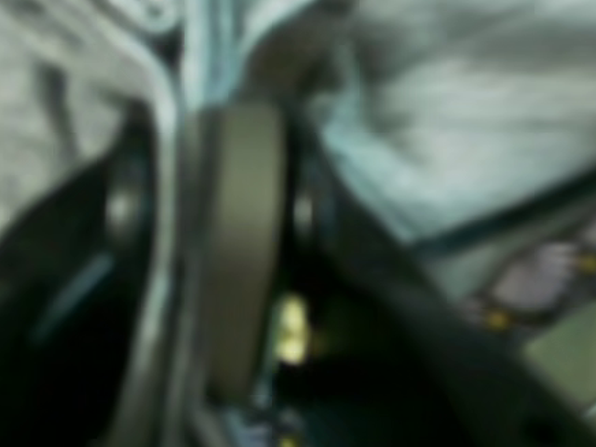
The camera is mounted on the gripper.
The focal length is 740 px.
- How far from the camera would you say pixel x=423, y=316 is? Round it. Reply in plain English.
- The distance between the lens and pixel x=423, y=316 is 8 centimetres.
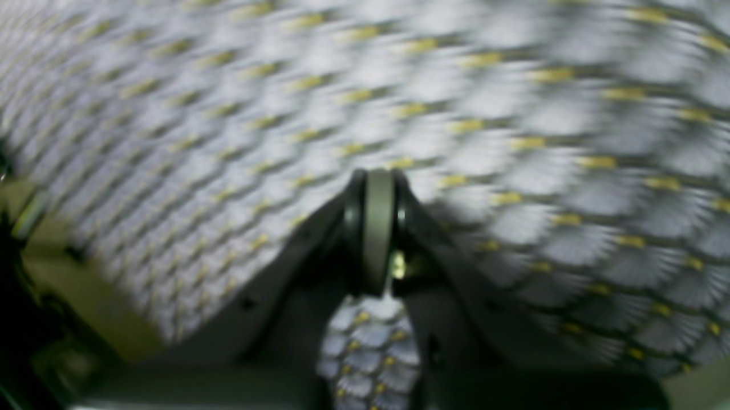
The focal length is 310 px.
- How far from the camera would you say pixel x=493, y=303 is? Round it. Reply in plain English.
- The distance between the lens and pixel x=493, y=303 is 6 centimetres.
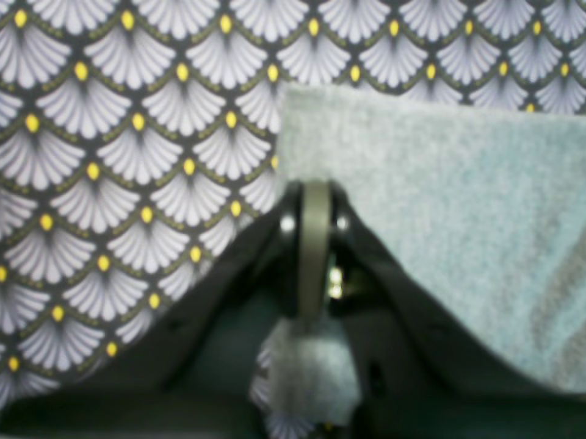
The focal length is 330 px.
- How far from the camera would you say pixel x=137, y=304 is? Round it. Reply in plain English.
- The distance between the lens and pixel x=137, y=304 is 14 centimetres.
